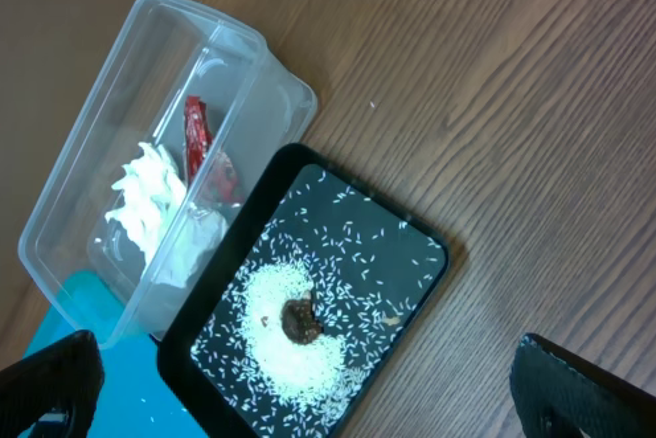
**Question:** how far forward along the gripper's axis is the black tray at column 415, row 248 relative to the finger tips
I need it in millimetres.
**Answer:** Around 250 millimetres forward.

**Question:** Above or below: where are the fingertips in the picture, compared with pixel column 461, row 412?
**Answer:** In the picture, the fingertips are above pixel column 461, row 412.

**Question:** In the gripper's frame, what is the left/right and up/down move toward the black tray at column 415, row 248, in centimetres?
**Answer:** To line the gripper up with the black tray at column 415, row 248 in its own frame, it should move 9.5 centimetres right and 12.3 centimetres down.

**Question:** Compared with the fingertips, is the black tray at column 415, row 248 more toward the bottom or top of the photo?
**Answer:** The black tray at column 415, row 248 is nearer the top of the photo than the fingertips.

